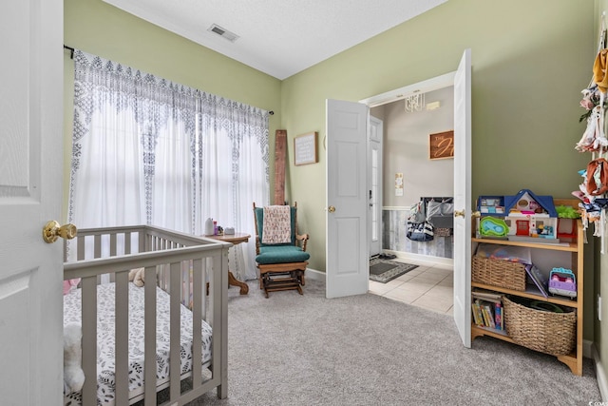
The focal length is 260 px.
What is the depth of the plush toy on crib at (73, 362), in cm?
97.2
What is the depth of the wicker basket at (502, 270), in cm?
185.4
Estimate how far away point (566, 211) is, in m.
1.729
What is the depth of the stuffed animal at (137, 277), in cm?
202.0
